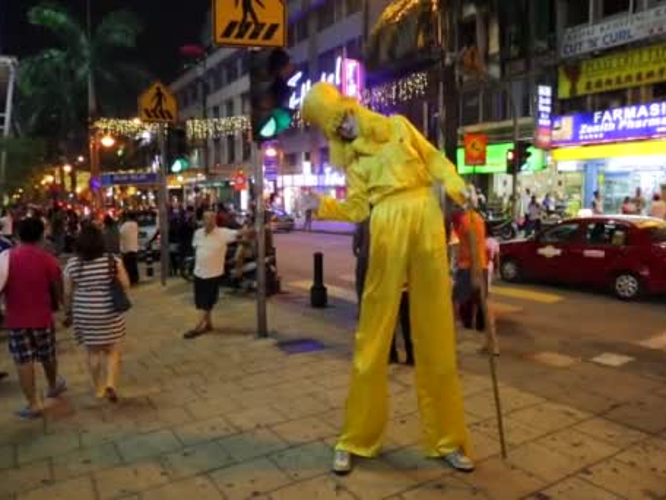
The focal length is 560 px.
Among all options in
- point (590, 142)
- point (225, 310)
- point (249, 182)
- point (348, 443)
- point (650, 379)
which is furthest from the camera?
point (249, 182)

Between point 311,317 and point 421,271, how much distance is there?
5.04m

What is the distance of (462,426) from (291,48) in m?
42.6

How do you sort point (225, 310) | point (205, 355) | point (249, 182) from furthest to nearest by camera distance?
1. point (249, 182)
2. point (225, 310)
3. point (205, 355)

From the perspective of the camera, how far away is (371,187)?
3809mm

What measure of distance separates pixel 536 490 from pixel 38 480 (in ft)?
10.5

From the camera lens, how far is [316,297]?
9364mm

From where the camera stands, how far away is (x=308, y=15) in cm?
4001

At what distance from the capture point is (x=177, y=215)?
53.0 ft

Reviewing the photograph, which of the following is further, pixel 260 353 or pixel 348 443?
pixel 260 353

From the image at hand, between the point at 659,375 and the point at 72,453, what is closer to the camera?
the point at 72,453

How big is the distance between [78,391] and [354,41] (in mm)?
32975

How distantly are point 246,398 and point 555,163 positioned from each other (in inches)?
813

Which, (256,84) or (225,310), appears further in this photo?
(225,310)

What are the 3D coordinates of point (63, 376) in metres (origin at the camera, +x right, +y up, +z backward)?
(-2.86, -1.34, -5.91)

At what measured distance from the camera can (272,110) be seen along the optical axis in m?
6.52

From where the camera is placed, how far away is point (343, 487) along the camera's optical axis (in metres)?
3.48

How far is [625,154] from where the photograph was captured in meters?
19.0

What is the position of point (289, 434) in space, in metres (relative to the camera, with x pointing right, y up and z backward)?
(-0.33, -1.41, -4.28)

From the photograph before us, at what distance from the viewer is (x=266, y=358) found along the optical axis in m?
6.37

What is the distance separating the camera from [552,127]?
21.8m

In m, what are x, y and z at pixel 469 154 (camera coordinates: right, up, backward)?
(4.14, 2.90, -17.08)

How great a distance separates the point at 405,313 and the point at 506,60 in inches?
845
